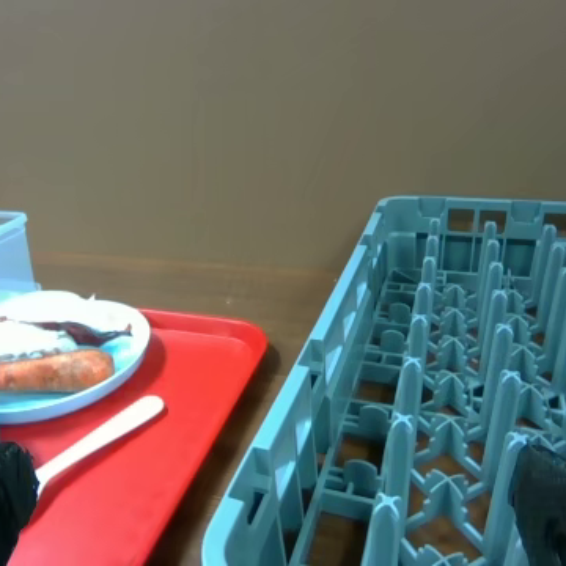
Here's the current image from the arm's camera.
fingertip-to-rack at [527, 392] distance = 33 centimeters
